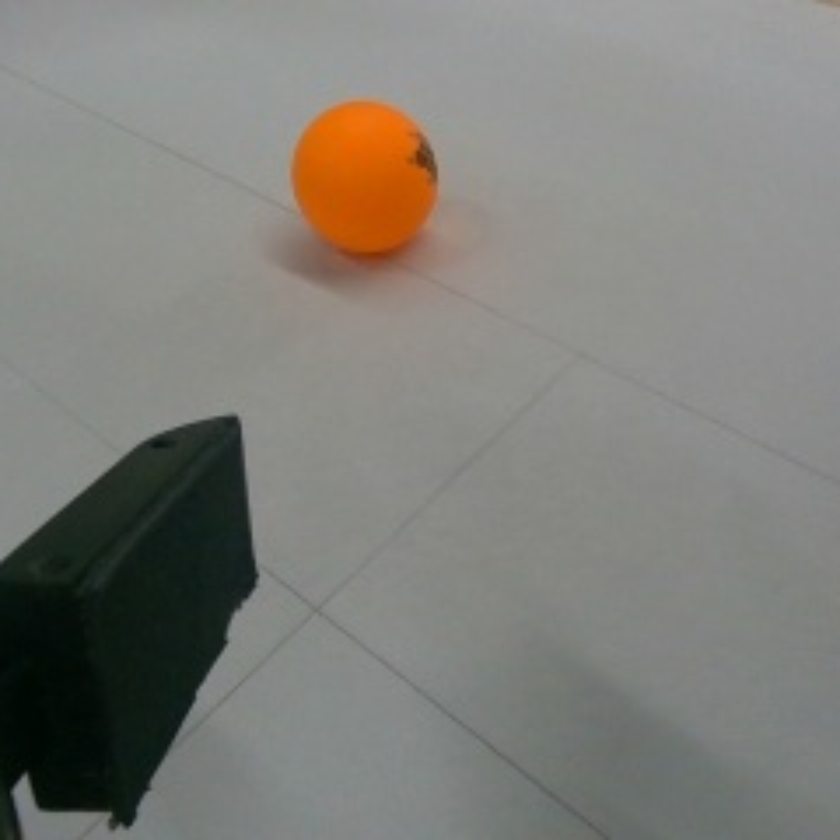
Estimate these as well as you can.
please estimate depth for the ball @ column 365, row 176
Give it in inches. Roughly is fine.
8
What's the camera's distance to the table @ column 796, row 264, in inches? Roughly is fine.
9
